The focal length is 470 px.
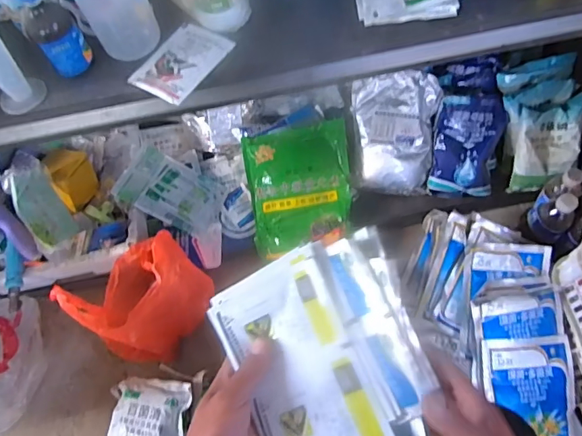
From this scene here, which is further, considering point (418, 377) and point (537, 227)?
point (537, 227)

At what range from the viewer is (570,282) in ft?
2.478

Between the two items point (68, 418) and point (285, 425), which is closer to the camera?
point (285, 425)

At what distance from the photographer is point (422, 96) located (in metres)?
0.945

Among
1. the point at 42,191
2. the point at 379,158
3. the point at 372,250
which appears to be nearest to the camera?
the point at 372,250

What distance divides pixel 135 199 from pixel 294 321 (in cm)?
62.6

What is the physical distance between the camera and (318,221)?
974 mm

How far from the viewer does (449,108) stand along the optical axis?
37.47 inches

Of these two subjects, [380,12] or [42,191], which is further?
[42,191]

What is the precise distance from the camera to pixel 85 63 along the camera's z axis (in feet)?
1.773

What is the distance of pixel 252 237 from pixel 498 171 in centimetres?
55.0

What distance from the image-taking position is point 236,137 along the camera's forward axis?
1.047 m

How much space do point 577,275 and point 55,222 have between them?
0.889 meters

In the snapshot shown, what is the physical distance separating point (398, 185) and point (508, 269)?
29.1 cm

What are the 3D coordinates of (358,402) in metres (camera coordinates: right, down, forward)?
(0.059, 0.162, 0.415)

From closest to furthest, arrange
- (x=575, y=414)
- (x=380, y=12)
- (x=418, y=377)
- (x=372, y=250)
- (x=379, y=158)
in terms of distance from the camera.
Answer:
1. (x=418, y=377)
2. (x=372, y=250)
3. (x=380, y=12)
4. (x=575, y=414)
5. (x=379, y=158)

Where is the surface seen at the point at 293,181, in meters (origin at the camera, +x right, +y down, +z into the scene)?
(0.005, -0.075, 0.976)

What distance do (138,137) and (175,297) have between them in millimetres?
447

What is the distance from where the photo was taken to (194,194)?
1020mm

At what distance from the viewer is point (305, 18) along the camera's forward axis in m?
0.563

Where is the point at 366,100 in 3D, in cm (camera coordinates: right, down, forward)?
(15.7, -24.4, 97.0)

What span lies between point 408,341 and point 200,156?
785 millimetres

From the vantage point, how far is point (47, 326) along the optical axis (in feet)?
3.381
